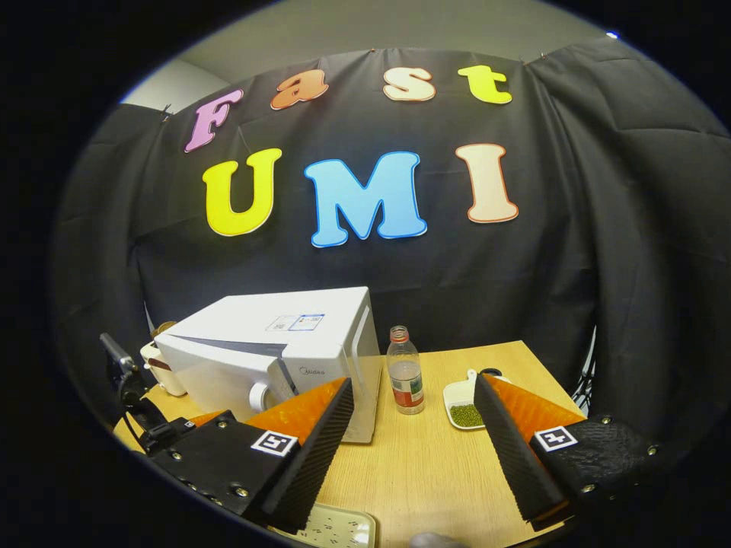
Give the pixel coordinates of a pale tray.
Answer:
(326, 529)

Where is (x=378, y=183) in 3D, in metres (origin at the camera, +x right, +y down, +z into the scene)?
(0.030, -0.295, 0.662)

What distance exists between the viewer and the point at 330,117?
2.094 ft

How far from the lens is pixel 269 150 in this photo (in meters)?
0.67

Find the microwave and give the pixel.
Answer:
(279, 354)

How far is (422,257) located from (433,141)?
412 mm

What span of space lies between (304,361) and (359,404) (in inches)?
5.03

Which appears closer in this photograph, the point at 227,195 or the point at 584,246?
the point at 584,246

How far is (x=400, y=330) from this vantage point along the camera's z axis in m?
0.39

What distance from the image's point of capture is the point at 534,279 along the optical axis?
23.81 inches

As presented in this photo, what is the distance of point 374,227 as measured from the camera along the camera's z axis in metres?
0.69

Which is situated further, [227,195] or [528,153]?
[227,195]

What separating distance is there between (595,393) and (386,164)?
1.07 meters

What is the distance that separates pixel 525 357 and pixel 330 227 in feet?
2.22

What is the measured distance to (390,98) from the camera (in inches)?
23.90

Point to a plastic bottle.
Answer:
(404, 380)

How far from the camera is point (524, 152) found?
0.56 meters

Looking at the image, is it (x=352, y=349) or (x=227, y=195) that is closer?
(x=352, y=349)

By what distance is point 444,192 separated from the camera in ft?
2.10

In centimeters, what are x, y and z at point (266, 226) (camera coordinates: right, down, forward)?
(-31.5, -16.7, 71.3)
